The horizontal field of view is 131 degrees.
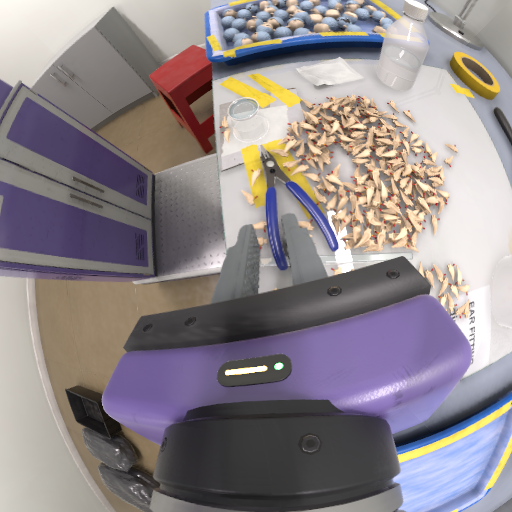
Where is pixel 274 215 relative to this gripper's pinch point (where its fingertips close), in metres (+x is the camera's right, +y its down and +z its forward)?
(0.006, -0.019, 0.028)

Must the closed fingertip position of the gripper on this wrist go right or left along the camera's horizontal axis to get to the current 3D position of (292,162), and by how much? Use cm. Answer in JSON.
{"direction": "right", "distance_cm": 2.7}

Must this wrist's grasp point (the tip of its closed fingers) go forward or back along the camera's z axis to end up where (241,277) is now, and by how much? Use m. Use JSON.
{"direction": "back", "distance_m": 0.071}

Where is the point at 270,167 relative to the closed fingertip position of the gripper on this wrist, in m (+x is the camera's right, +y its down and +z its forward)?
(0.003, -0.074, 0.039)

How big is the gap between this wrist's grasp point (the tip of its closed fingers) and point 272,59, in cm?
30.1

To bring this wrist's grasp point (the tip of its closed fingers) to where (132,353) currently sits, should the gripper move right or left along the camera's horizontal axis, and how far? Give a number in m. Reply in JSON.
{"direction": "left", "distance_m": 0.056}

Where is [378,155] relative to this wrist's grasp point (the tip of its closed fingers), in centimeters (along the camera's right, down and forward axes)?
(12.1, -8.9, 1.6)

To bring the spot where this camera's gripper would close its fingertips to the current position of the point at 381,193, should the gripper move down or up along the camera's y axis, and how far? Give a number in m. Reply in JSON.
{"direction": "up", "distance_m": 0.043}

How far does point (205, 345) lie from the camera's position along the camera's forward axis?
6.6 cm

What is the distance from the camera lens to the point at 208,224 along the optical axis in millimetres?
858

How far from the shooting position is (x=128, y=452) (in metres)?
0.935

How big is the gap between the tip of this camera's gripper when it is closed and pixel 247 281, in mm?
77

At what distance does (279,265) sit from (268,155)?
121 millimetres

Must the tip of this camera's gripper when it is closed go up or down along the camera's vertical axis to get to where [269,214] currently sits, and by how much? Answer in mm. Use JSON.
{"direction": "up", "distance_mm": 20}

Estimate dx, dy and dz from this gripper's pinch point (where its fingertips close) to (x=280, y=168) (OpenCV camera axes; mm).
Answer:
(15, -75, 44)

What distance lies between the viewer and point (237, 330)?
0.213 feet

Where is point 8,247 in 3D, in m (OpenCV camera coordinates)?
(-0.541, -0.019, 0.270)

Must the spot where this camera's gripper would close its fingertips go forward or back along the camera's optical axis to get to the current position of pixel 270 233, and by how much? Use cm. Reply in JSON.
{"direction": "forward", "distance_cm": 2.5}
